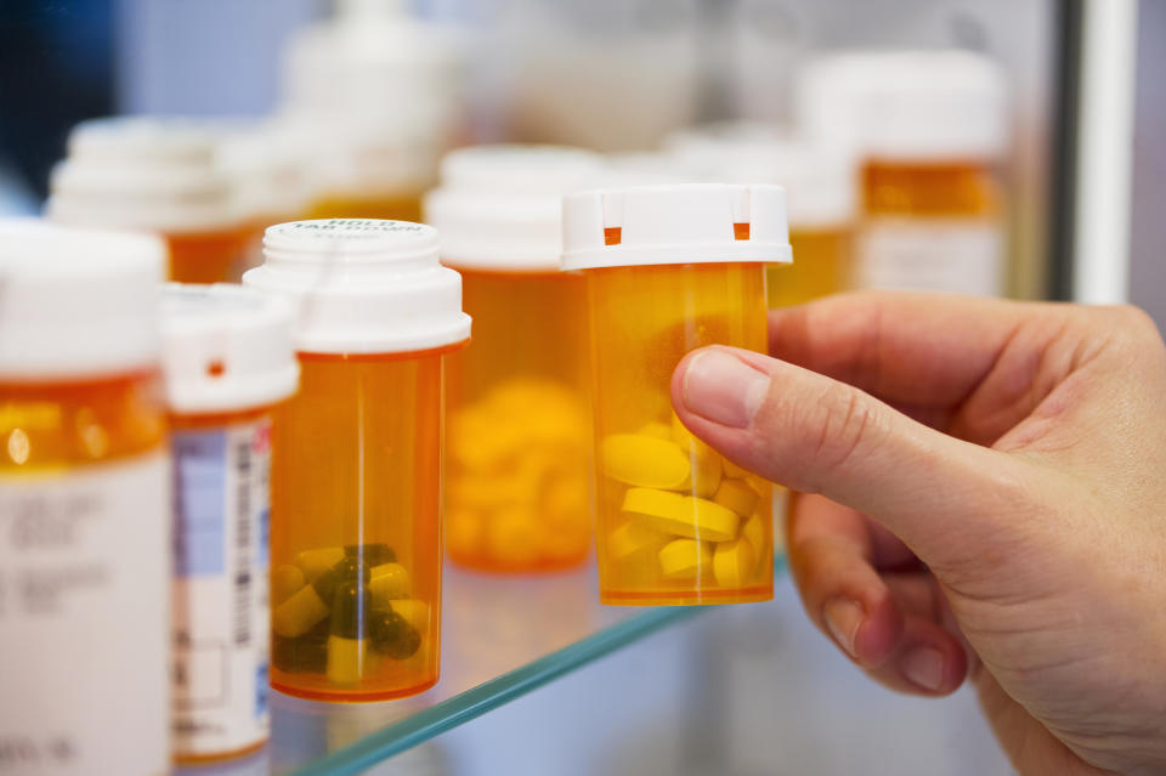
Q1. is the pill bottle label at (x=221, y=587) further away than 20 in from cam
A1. no

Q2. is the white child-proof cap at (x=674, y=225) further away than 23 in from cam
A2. no

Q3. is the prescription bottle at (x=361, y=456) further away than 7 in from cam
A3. yes

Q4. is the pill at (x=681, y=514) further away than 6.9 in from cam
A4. yes

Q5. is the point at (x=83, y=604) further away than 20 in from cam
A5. no

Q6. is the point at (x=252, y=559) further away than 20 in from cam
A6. no

